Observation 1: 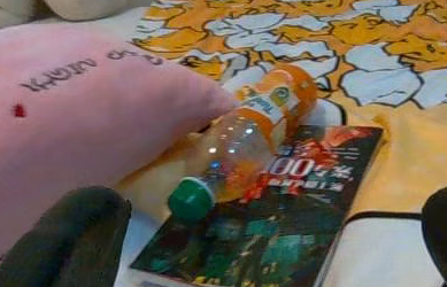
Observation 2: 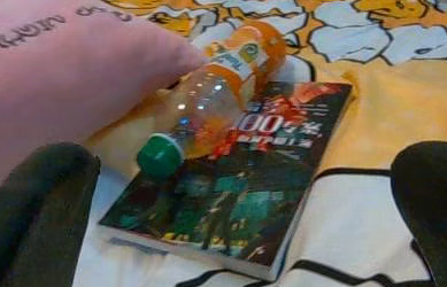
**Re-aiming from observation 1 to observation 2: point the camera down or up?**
down

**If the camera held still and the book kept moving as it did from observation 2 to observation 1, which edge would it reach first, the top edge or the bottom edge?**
the bottom edge

